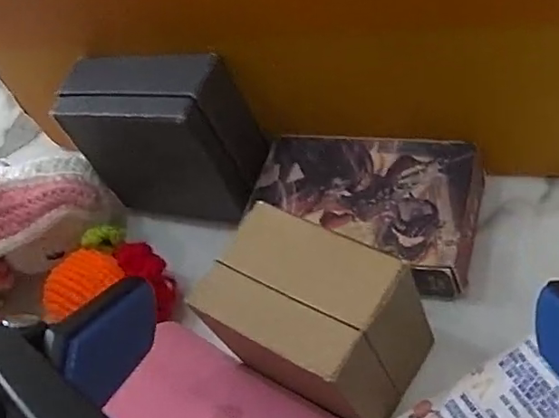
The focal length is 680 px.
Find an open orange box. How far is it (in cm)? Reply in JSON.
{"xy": [324, 52], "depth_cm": 24.1}
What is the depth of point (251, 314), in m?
0.191
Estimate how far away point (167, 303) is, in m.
0.255
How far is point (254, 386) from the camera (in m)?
0.220
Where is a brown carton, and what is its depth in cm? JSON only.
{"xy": [315, 318], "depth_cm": 18.6}
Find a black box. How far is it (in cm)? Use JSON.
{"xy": [161, 133], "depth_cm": 24.8}
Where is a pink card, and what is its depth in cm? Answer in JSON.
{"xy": [225, 413], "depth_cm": 20.6}
